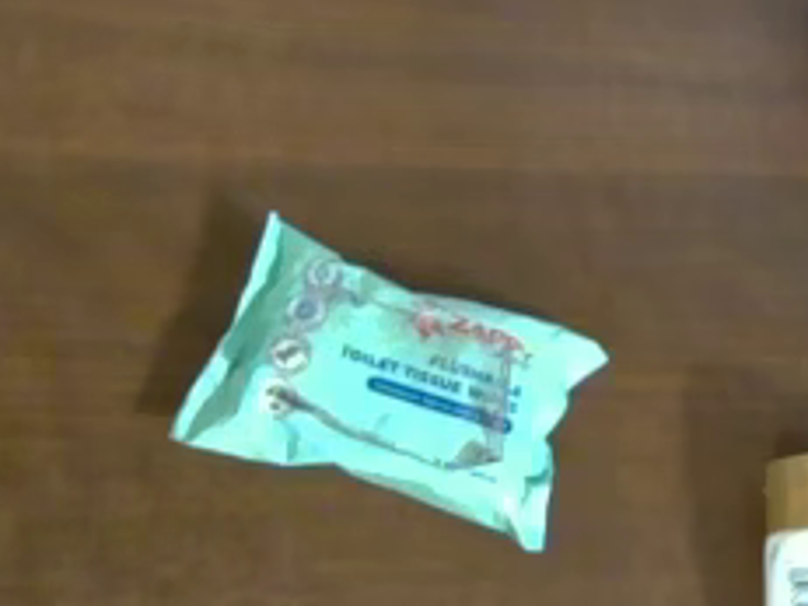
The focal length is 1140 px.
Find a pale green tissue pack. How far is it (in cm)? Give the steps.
Location: (400, 387)
Edge pixels: (231, 330), (547, 435)
Size in the image = sqrt((547 - 231)^2 + (435 - 330)^2) = 333 px
Real size ≈ 11.0 cm
Depth = focal length * real size / size in the image = 1140 * 11.0 / 333 = 37.7 cm
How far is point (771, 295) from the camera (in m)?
0.445
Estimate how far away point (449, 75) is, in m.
0.438
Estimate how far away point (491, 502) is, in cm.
38.1
